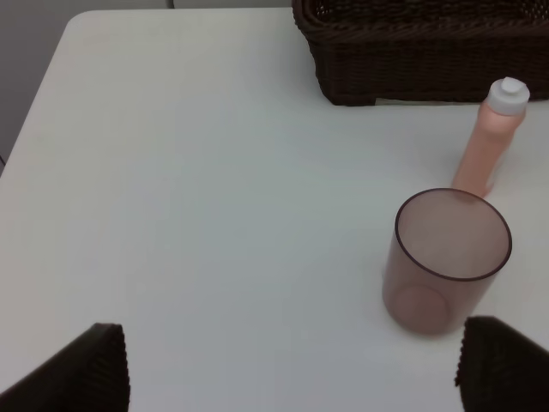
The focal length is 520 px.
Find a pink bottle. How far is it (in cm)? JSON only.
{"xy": [491, 142], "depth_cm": 40.8}
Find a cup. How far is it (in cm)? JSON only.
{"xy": [446, 258], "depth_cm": 38.8}
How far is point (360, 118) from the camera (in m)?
0.538
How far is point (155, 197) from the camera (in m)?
0.477
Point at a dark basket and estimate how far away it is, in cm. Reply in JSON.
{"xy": [429, 51], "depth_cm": 48.1}
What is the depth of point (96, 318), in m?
0.400
